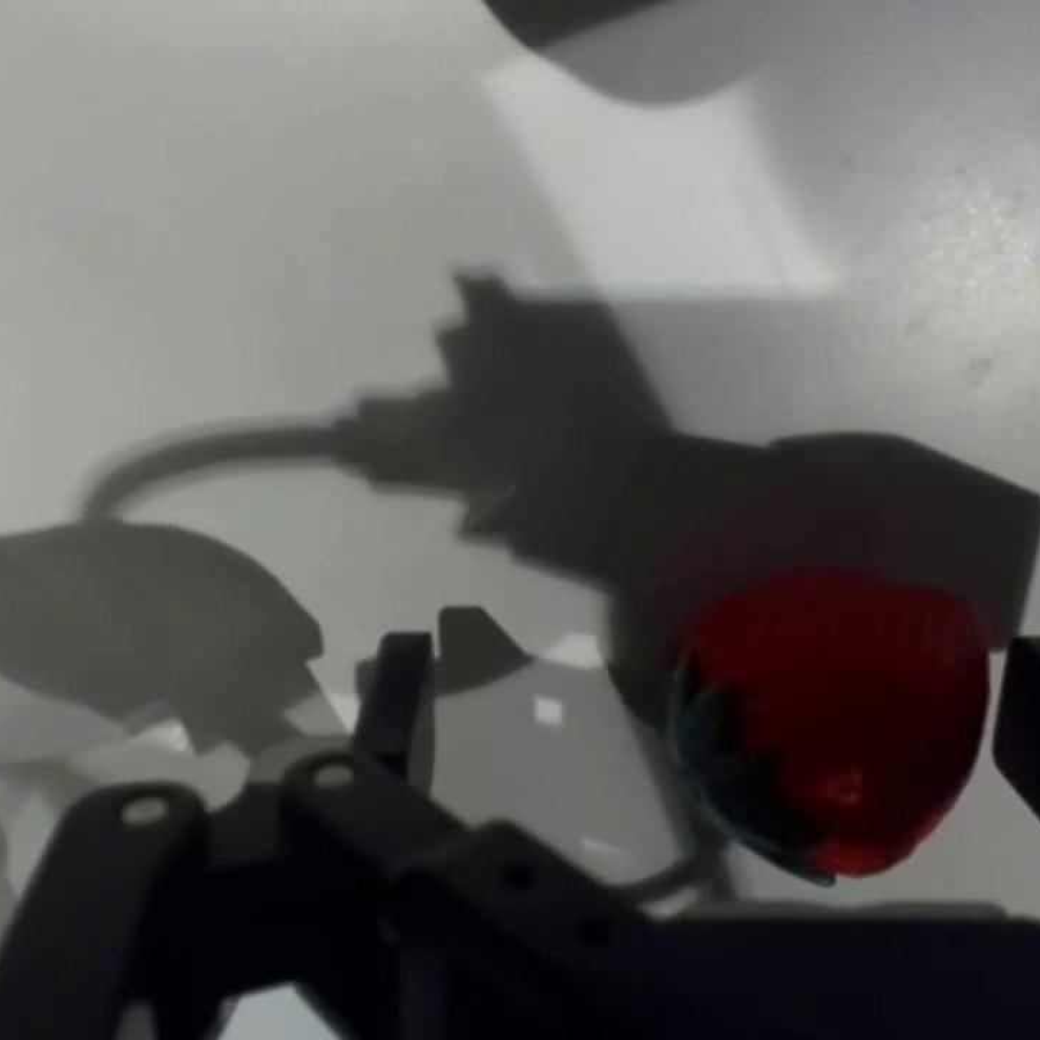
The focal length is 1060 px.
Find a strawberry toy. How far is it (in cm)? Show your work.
Location: (863, 694)
Edges: (671, 688), (975, 759)
Size in the image = sqrt((975 - 671)**2 + (759 - 688)**2) = 312 px
Physical size ~ 4.3 cm
Distance from the camera = focal length * physical size / size in the image = 1060 * 4.3 / 312 = 14.6 cm
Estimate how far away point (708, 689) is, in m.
0.153
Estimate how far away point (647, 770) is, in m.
0.193
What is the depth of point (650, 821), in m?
0.197
